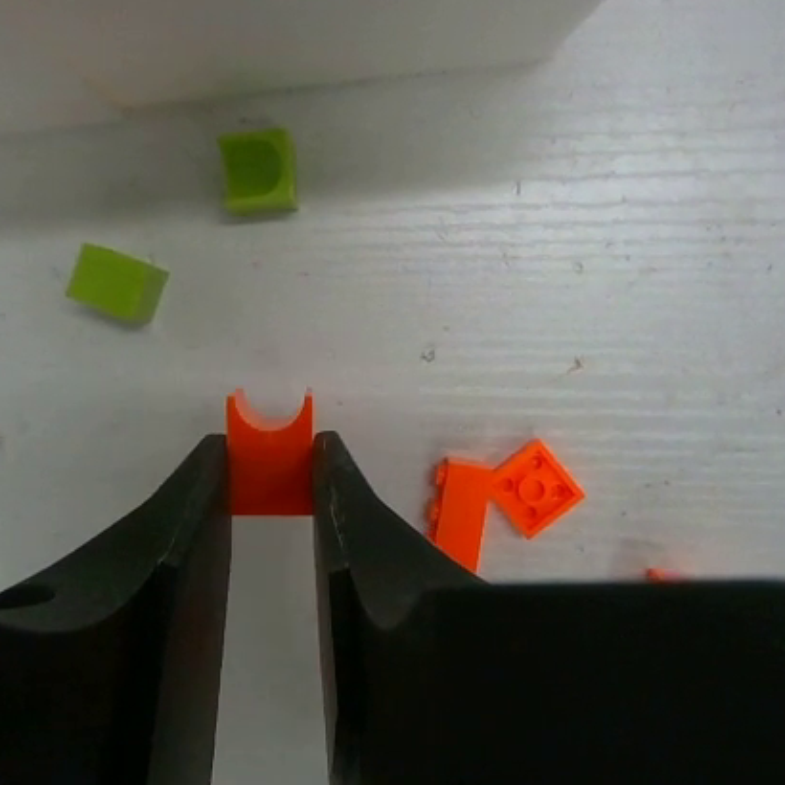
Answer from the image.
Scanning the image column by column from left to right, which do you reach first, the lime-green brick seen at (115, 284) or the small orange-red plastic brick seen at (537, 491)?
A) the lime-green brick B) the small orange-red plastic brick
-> A
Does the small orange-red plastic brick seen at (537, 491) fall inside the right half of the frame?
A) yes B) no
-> A
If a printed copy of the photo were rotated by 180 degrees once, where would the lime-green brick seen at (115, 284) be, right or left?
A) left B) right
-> B
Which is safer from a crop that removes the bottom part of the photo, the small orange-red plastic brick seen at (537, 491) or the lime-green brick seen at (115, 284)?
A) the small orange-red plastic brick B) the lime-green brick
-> B
